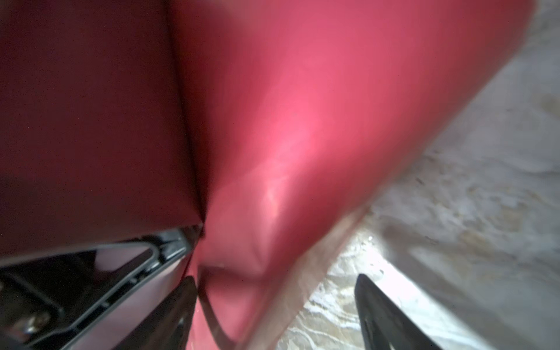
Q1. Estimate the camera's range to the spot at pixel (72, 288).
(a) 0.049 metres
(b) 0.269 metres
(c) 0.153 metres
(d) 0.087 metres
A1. (d)

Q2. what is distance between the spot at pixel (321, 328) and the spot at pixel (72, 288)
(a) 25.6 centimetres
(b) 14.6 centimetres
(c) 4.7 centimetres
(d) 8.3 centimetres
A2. (b)

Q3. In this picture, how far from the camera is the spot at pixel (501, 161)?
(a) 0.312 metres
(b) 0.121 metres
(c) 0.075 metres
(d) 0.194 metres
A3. (c)

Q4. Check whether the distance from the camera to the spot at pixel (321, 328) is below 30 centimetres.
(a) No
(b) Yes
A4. (b)

